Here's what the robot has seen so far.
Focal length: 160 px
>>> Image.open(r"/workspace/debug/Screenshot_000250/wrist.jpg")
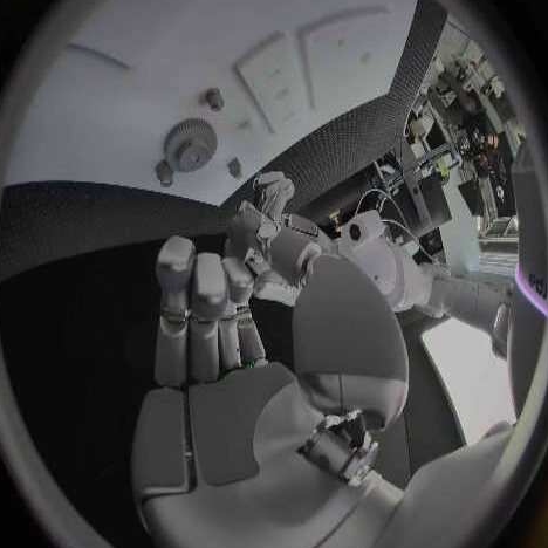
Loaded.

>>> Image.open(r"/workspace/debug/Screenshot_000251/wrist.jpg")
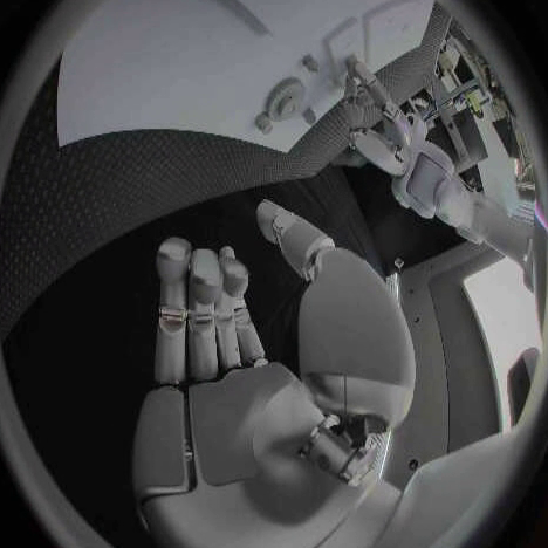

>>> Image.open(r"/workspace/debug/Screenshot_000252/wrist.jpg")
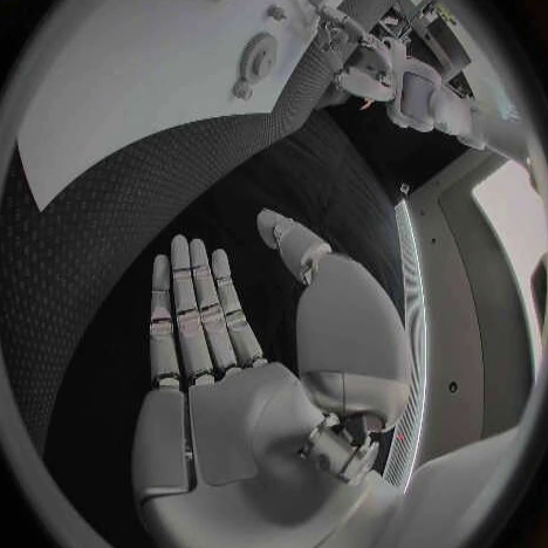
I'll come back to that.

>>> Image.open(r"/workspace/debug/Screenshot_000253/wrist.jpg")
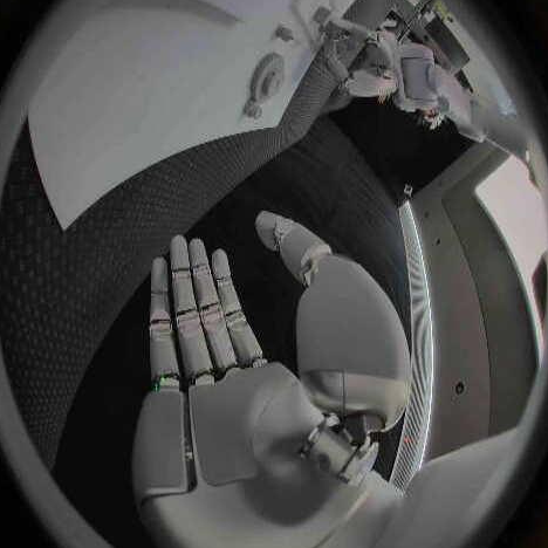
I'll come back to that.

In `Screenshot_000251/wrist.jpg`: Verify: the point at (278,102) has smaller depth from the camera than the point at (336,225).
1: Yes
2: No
1: Yes
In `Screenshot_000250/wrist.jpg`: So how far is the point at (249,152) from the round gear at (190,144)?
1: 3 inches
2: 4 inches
2: 4 inches
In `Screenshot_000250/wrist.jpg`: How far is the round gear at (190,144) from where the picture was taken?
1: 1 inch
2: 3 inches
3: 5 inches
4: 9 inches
3: 5 inches
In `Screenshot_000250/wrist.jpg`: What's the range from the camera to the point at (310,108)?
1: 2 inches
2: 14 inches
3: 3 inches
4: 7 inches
4: 7 inches
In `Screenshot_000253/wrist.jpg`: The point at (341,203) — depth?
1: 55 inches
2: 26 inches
1: 55 inches
